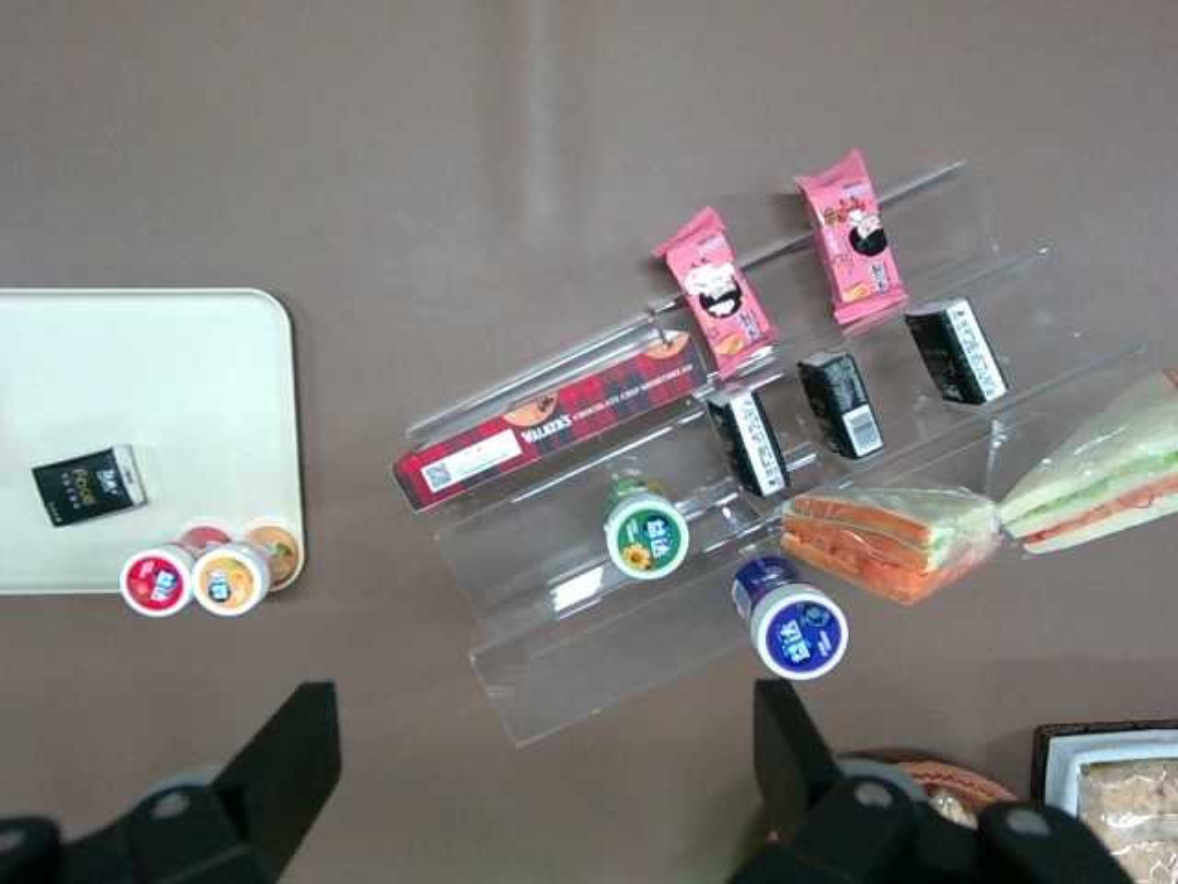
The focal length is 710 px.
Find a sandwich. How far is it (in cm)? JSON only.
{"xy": [902, 544], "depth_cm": 39.7}
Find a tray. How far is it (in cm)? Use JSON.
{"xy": [177, 376], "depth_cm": 60.9}
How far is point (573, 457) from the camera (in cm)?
61.7
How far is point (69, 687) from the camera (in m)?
0.65
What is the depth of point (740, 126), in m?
0.60
